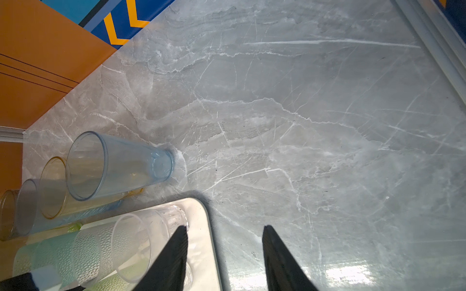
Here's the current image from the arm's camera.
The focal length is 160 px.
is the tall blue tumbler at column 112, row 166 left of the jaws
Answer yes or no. yes
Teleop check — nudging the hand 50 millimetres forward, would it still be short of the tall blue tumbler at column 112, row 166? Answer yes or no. yes
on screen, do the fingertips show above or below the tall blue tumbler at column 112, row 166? below
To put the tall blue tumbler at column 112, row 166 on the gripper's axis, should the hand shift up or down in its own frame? down
